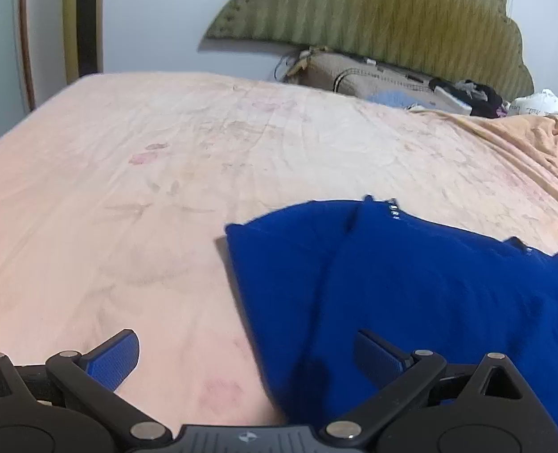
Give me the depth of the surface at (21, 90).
94.2 centimetres
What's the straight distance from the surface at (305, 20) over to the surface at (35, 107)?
115.1 centimetres
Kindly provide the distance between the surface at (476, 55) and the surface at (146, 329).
198.0 centimetres
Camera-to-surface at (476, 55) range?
141.9 centimetres
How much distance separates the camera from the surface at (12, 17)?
74.2 centimetres
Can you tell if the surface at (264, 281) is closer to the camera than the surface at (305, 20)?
yes
